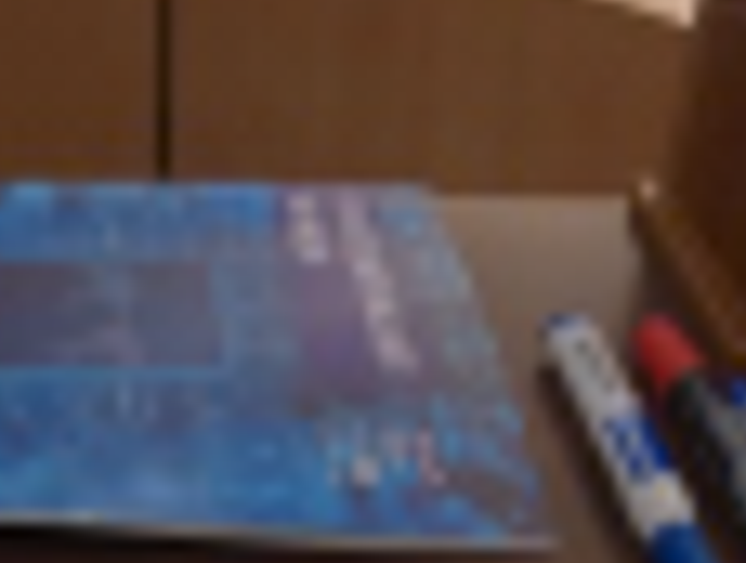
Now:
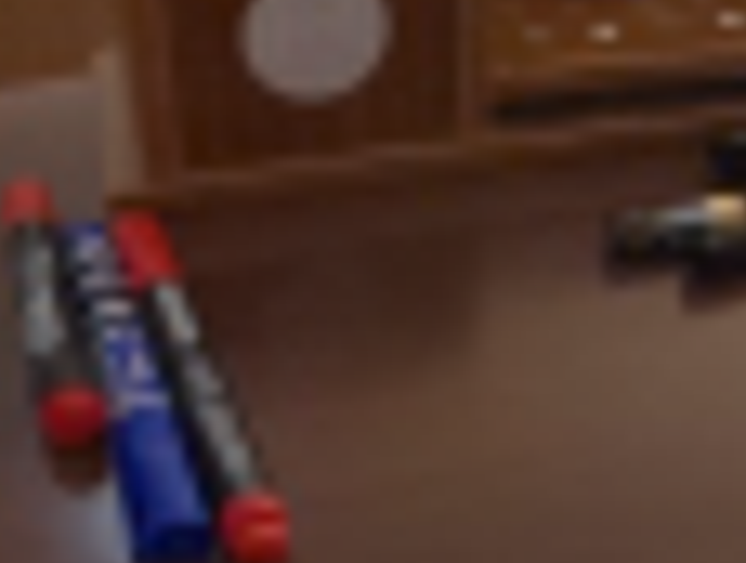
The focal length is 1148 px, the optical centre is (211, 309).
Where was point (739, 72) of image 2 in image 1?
out of view
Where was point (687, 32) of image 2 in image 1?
out of view
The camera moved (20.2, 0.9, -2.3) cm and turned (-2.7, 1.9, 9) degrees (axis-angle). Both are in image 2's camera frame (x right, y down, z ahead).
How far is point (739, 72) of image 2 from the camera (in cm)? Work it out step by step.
In image 1: out of view, so can't triangulate
Depth by eye ≈ 40.4 cm
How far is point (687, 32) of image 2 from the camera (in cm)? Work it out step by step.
In image 1: out of view, so can't triangulate
Depth by eye ≈ 41.1 cm
